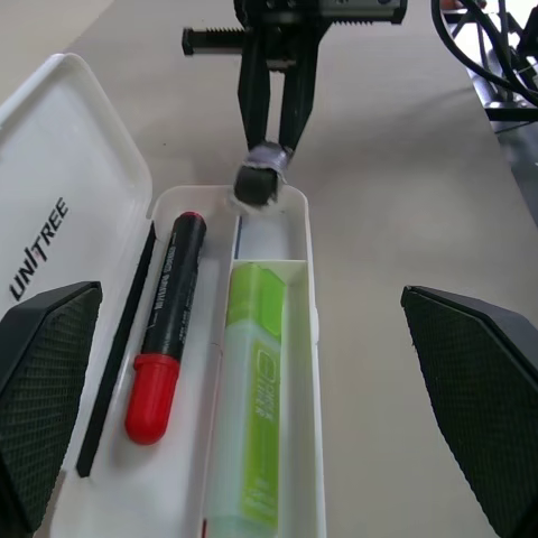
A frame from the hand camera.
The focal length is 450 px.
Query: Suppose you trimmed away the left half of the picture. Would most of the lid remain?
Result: No.
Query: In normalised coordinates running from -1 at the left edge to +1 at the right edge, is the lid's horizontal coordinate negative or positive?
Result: Negative.
